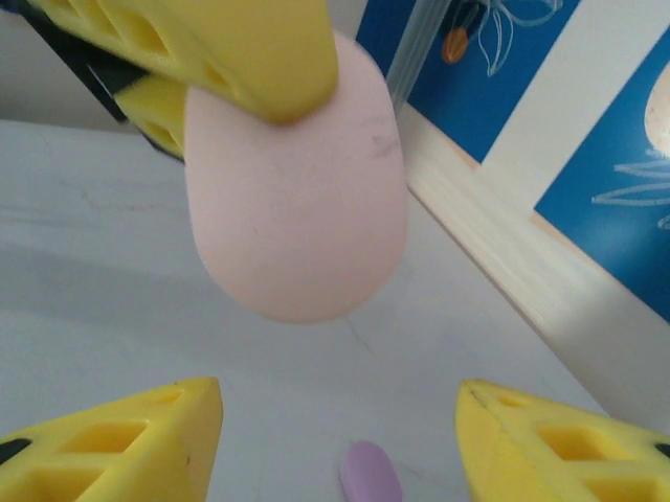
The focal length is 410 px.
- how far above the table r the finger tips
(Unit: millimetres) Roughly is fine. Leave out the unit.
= 261
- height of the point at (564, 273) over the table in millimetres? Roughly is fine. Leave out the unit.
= 86
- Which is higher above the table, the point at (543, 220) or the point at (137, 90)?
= point at (137, 90)
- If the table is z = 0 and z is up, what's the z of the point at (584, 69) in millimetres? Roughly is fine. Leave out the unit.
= 315
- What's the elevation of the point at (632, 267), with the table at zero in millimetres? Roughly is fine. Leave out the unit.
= 150
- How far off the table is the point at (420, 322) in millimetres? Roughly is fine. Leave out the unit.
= 0
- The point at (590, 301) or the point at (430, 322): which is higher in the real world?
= point at (590, 301)
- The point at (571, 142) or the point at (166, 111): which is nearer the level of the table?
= point at (571, 142)
